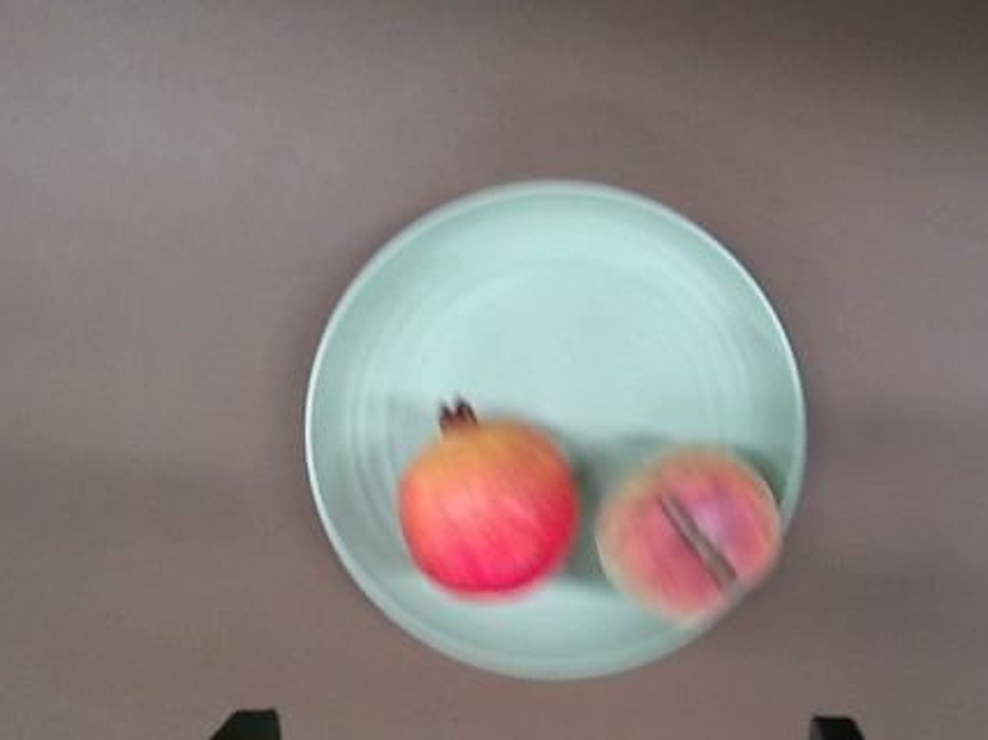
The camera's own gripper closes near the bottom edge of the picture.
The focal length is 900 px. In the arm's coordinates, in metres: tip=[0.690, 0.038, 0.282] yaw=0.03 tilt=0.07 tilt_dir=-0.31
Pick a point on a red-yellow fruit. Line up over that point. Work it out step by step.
Red-yellow fruit: at (484, 498)
Where the gripper would land: (546, 486)
Offset right in the image ≈ -0.025 m
Offset up in the image ≈ -0.001 m
Image right, in the arm's axes = (cos(yaw), sin(yaw)) = (cos(0.03), sin(0.03)) = (1.000, 0.030)
Image up, in the arm's axes = (-sin(yaw), cos(yaw)) = (-0.030, 1.000)
Move = offset right × image right + offset up × image up = -0.025 × (1.000, 0.030) + (-0.001) × (-0.030, 1.000) = (-0.025, -0.002) m
New position = tip + move = (0.690, 0.038) + (-0.025, -0.002) = (0.665, 0.036) m
Length of the move = √((-0.025)² + (-0.002)²) = 0.025 m
Lined up already (within 0.02 m)? 0.025 ≥ 0.02, so no
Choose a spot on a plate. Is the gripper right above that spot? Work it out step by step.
Plate: at (568, 304)
Where the gripper would land: (546, 486)
Offset right in the image ≈ 0.011 m
Offset up in the image ≈ 0.073 m
Image right, in the arm's axes = (cos(yaw), sin(yaw)) = (cos(0.03), sin(0.03)) = (1.000, 0.030)
Image up, in the arm's axes = (-sin(yaw), cos(yaw)) = (-0.030, 1.000)
Move = offset right × image right + offset up × image up = 0.011 × (1.000, 0.030) + 0.073 × (-0.030, 1.000) = (0.009, 0.073) m
New position = tip + move = (0.690, 0.038) + (0.009, 0.073) = (0.699, 0.111) m
Length of the move = √(0.009² + 0.073²) = 0.074 m
Lined up (within 0.02 m)? 0.074 ≥ 0.02, so no
